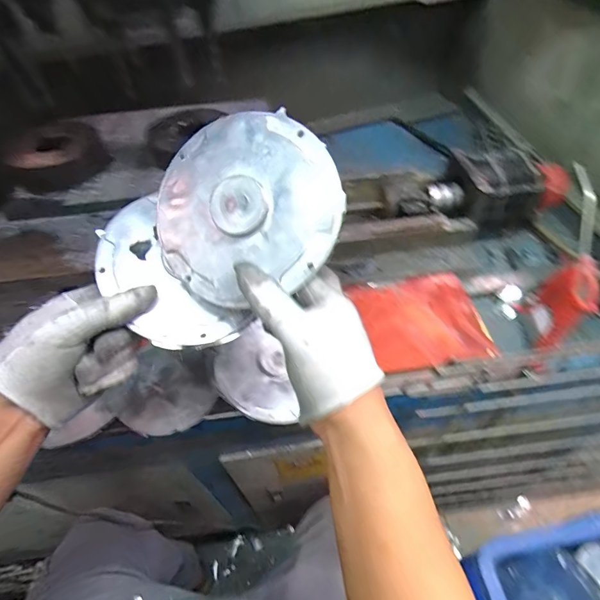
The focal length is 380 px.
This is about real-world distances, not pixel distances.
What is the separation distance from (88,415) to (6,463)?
0.528 ft

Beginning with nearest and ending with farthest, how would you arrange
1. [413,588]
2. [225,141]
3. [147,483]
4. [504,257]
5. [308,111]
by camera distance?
[413,588]
[225,141]
[147,483]
[504,257]
[308,111]

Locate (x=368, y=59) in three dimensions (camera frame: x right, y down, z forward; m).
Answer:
(0.180, -0.630, 1.002)

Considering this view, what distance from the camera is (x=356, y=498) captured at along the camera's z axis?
0.785 feet

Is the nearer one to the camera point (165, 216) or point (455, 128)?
point (165, 216)

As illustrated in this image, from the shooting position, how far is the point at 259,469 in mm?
598

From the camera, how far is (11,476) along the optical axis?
277 mm

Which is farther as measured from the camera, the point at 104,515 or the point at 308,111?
the point at 308,111

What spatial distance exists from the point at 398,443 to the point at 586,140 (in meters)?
0.710

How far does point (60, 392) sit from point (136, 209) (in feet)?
0.499

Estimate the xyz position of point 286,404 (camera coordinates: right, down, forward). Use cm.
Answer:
(-1.5, 11.9, 43.4)

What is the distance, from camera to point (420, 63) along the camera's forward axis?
3.393 ft

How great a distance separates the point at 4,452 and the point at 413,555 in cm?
27.9

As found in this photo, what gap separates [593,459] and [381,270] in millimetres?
584

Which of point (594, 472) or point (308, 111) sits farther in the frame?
point (308, 111)

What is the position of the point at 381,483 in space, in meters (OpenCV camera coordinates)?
(0.050, 0.111, 0.232)

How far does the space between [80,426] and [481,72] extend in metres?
1.064

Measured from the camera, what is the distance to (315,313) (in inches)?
10.14

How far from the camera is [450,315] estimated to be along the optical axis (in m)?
0.545

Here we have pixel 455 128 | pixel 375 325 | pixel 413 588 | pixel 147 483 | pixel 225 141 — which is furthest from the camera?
pixel 455 128

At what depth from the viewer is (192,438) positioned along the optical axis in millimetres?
475

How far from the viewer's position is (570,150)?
2.290 ft

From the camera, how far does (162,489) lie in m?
0.644
